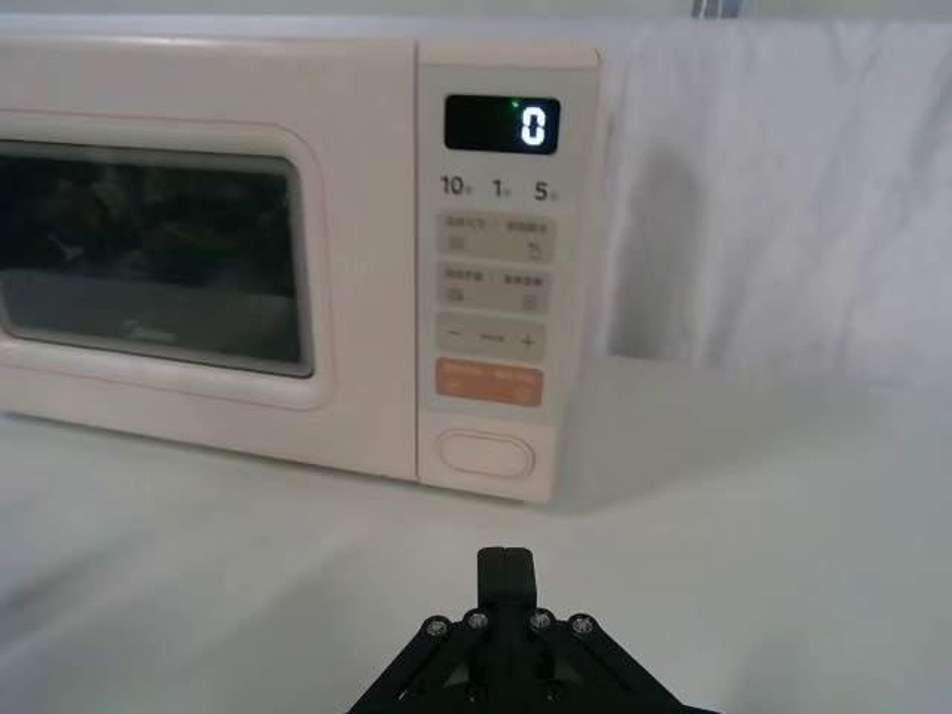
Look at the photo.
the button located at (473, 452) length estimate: 5.5 centimeters
